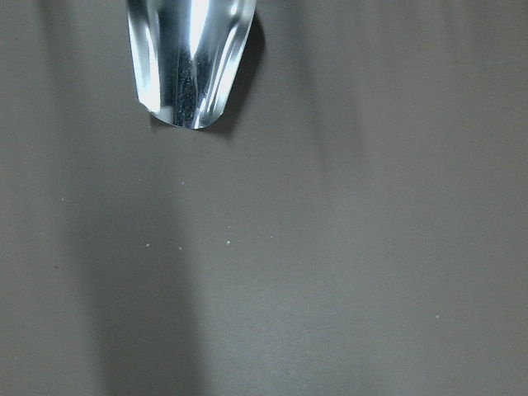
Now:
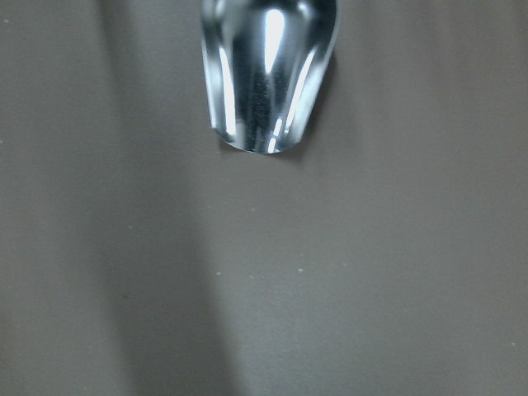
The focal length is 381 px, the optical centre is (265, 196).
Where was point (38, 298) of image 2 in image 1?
out of view
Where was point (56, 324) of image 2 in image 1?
out of view
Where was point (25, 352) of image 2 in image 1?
out of view
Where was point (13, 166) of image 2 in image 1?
out of view
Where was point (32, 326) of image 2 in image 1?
out of view
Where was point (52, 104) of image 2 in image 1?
out of view
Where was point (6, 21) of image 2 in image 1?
out of view
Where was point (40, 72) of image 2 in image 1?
out of view
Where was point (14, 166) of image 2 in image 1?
out of view
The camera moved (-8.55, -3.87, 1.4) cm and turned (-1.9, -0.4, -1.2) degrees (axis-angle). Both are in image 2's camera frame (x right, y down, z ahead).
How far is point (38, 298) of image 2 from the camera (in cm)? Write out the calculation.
Match in image 1: out of view, so can't triangulate
Estimated depth ~ 31.0 cm
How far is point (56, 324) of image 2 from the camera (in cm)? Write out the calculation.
Match in image 1: out of view, so can't triangulate
Estimated depth ~ 31.1 cm
